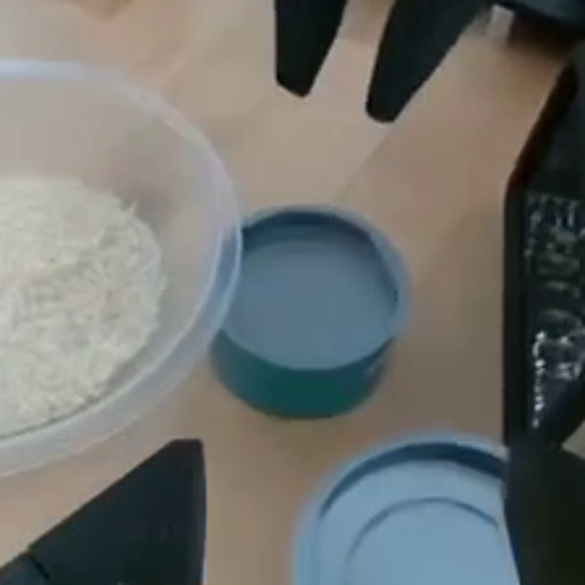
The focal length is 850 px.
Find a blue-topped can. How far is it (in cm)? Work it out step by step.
Location: (317, 317)
Endpoints: (287, 415), (340, 213)
Size in the image = √((340 - 287)² + (415 - 213)²) = 209 px
Real size ≈ 6.9 cm
Depth = focal length · real size / size in the image = 850 · 6.9 / 209 = 28.1 cm
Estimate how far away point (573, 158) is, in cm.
27.6
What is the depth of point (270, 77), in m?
0.37
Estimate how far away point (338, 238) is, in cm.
28.1
